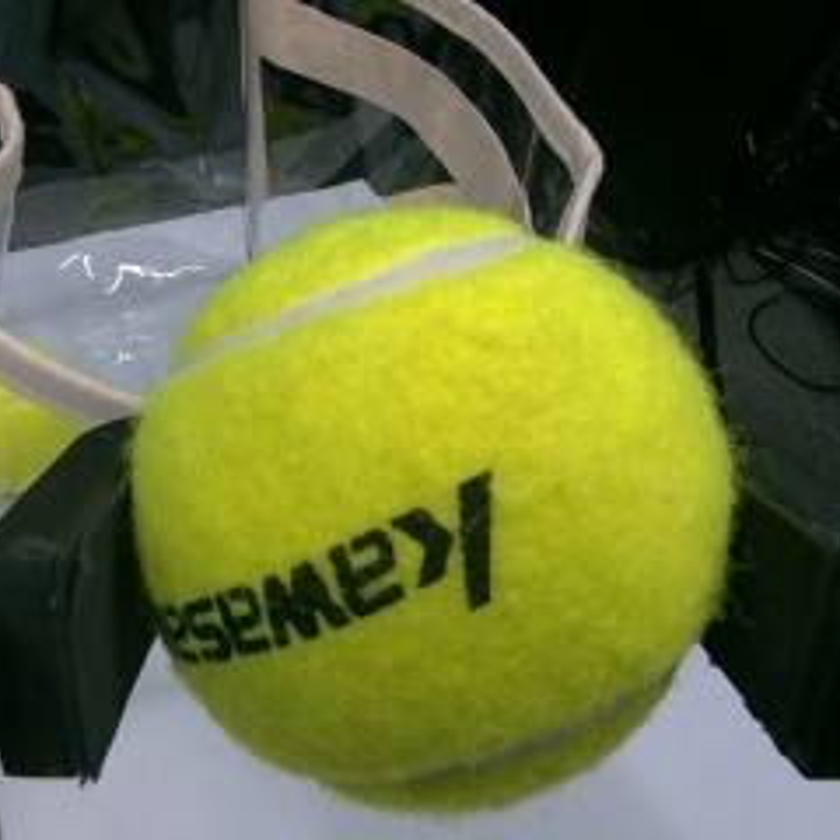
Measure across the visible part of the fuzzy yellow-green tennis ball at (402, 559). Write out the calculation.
Real span: about 5.7 cm
Opposite edges: (298, 770), (559, 247)
Span in the image = sqrt((559 - 298)^2 + (770 - 247)^2) = 585 px
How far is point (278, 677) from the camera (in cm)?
7.0
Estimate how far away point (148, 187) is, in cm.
40.2
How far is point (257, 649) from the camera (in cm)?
7.0
